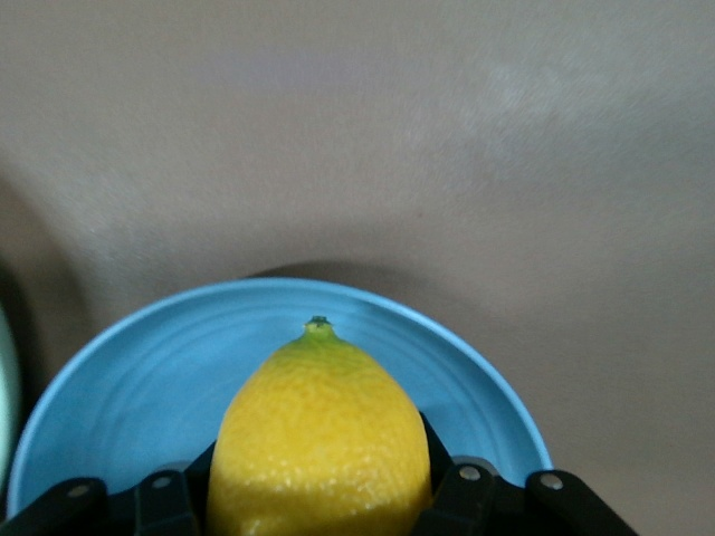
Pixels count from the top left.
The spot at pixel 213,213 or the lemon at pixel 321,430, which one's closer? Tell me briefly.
the lemon at pixel 321,430

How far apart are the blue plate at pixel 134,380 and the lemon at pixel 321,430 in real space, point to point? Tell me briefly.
~3.4 in

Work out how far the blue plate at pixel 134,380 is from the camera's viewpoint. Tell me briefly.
Roughly 6.2 in.

